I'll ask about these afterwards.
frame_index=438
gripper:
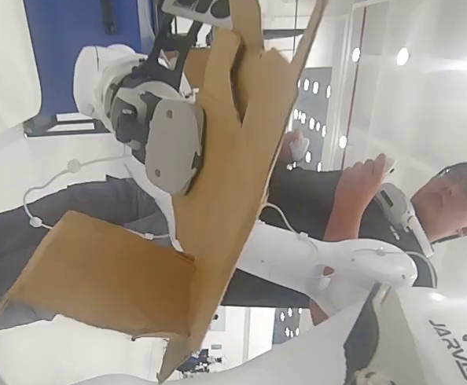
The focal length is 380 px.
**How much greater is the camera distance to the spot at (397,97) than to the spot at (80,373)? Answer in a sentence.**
The spot at (397,97) sits 15.4 feet further back.

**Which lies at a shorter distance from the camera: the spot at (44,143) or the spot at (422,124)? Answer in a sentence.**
The spot at (44,143) sits closer.

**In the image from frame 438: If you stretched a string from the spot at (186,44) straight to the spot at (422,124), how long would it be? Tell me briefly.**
Close to 23.2 feet.

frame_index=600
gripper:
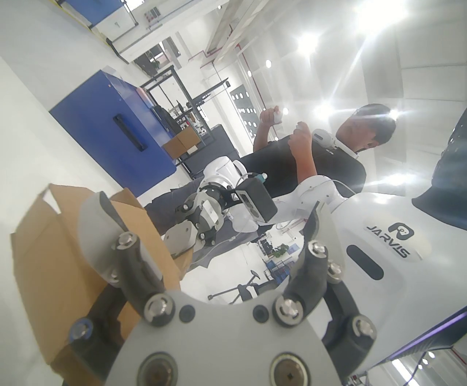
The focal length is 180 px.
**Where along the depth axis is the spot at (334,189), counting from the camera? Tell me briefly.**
Approximately 1.6 feet.

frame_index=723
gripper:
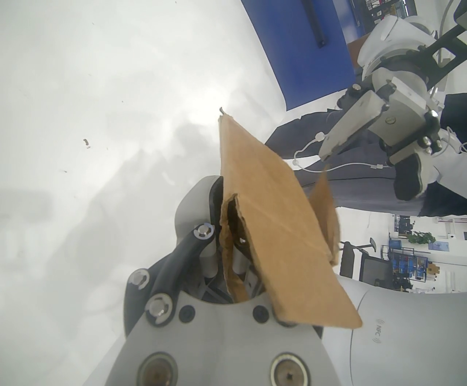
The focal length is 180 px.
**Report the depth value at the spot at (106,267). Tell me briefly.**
Roughly 0.7 feet from the viewpoint.

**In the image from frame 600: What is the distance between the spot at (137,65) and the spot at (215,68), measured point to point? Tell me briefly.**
About 9.4 feet, straight-line.

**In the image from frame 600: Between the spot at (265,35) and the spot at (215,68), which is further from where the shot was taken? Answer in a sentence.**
I think the spot at (215,68).

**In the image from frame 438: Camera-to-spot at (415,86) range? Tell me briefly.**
Close to 22.5 feet.

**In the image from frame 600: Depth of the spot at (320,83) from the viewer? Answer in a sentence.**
It's 16.0 feet away.

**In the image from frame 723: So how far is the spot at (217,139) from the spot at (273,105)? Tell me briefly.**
0.9 feet or so.

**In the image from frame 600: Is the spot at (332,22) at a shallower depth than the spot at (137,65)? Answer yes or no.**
Yes

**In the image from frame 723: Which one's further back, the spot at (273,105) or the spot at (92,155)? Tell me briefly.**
Looks like the spot at (273,105).

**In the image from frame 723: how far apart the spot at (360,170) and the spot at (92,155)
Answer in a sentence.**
It's about 2.5 feet.

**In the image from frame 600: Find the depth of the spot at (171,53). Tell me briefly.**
Close to 19.8 feet.

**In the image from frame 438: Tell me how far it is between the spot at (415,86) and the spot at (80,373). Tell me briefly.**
Just about 21.9 feet.

